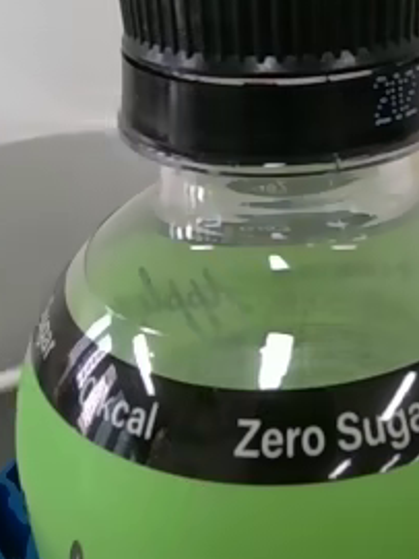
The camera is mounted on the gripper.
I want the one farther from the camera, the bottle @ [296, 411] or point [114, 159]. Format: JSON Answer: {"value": "point [114, 159]"}
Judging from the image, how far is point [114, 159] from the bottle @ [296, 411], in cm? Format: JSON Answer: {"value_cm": 36.0}
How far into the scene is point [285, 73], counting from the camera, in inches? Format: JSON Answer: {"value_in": 3.0}
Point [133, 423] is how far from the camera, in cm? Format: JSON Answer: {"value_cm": 8.4}
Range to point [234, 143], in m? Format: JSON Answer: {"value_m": 0.080}
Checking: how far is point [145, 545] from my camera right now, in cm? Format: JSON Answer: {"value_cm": 8.5}
